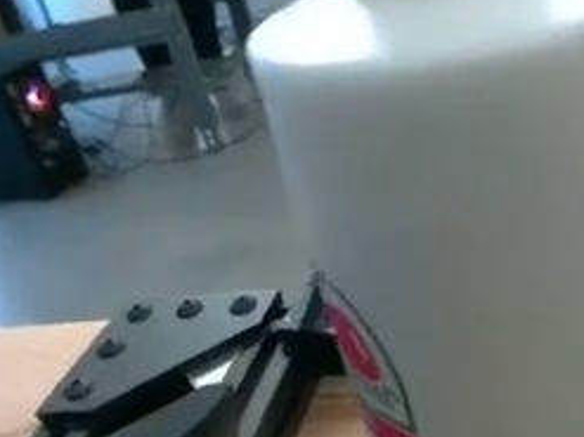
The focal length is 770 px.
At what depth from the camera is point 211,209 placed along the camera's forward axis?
2.560 meters

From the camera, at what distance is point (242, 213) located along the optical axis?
2.452m

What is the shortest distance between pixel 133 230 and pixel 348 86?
2.554 meters

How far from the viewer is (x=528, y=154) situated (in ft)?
0.236

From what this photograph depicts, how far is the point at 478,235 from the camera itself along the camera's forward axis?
0.076 metres

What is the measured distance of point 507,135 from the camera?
7.1 cm

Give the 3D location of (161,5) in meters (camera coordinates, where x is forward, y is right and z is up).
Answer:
(2.989, -0.462, 0.775)

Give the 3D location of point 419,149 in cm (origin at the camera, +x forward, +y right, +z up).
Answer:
(7.4, 1.2, 0.7)

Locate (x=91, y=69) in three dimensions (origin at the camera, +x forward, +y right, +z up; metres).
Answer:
(3.493, -0.839, 0.627)

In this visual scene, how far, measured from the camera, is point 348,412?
0.232m

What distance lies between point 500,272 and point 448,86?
2.0 centimetres

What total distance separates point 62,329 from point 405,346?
0.904ft

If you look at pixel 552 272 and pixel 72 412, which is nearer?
pixel 552 272

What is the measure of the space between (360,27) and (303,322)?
0.544ft

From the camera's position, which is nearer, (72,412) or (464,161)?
(464,161)

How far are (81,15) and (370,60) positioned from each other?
354.9 cm

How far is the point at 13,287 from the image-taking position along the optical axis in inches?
96.29

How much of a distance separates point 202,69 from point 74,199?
751 millimetres

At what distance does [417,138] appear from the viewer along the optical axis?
0.073 metres

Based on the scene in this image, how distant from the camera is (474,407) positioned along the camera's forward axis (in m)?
0.086
